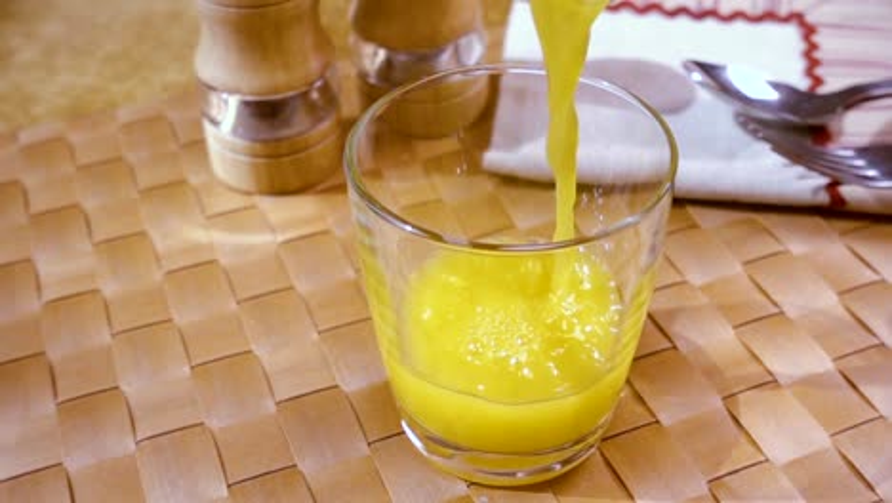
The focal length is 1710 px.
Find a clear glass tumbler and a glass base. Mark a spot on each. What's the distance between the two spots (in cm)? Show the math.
Clear glass tumbler: at (502, 263), depth ≈ 44.1 cm
Glass base: at (502, 462), depth ≈ 44.4 cm
Gap across the image ≈ 5.2 cm
Depth gap = 44.4 - 44.1 = 0.3 cm
Straight-line distance = sqrt(gap across the image^2 + depth gap^2) = sqrt(5.2^2 + 0.3^2) = 5.2 cm
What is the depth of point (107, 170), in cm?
55.5
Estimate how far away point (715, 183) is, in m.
0.53
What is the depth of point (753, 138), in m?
0.55
